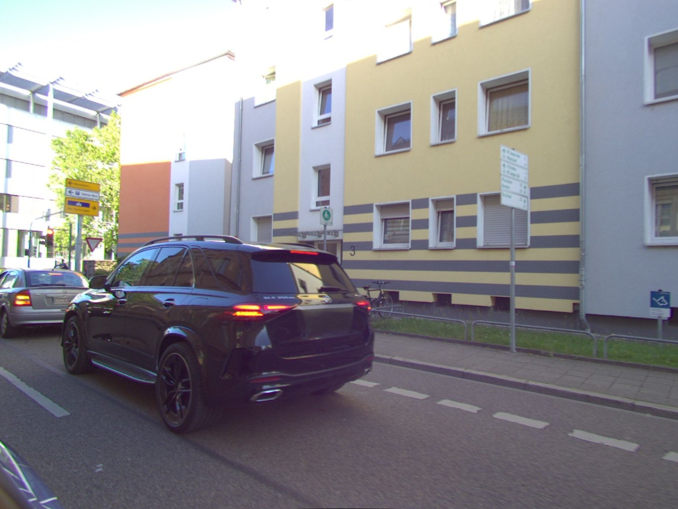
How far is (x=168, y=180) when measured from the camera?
80.5ft

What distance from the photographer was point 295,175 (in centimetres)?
1484

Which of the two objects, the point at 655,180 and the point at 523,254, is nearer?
the point at 655,180

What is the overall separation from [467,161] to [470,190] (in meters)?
0.75

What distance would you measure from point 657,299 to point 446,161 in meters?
5.61

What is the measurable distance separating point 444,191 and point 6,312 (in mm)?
10007

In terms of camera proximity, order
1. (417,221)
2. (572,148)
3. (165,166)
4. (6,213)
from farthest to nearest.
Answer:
(6,213), (165,166), (417,221), (572,148)

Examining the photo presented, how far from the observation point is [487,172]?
1042cm

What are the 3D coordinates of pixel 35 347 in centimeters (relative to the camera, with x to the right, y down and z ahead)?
(-550, 163, 782)

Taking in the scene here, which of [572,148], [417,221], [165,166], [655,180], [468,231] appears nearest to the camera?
[655,180]

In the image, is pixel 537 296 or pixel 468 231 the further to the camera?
pixel 468 231

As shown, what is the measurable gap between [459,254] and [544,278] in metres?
2.09

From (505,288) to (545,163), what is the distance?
9.81ft

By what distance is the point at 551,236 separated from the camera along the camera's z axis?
9404mm

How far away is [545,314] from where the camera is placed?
9.57 m

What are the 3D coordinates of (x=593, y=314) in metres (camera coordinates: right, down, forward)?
(5.37, 1.24, 8.79)

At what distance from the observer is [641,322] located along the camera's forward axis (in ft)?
27.2

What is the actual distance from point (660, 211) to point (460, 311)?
479 centimetres

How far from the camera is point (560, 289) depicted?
9.23m

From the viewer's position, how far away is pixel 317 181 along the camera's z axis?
1455cm

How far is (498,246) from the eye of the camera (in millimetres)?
10439

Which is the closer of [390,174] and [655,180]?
[655,180]

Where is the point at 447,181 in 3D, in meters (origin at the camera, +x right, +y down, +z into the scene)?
(2.87, -1.88, 11.09)
